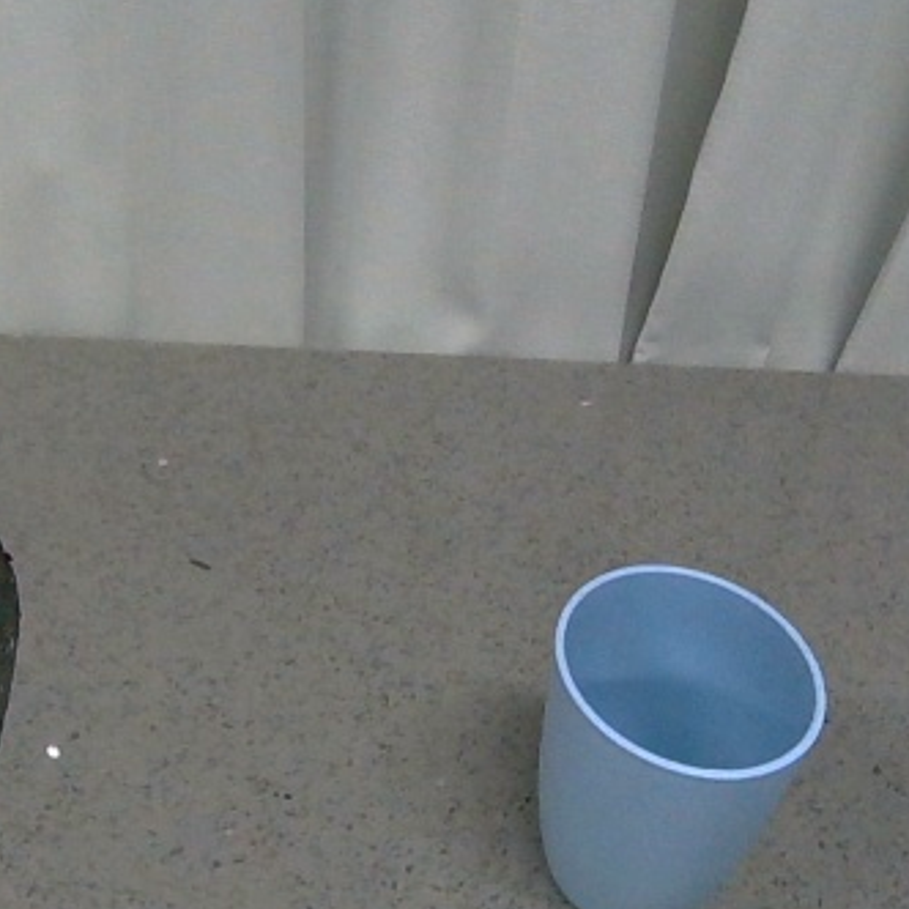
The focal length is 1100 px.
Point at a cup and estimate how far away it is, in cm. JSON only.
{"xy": [688, 694], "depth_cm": 36.7}
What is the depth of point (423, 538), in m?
0.513
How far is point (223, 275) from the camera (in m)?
0.618
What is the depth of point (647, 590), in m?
0.352
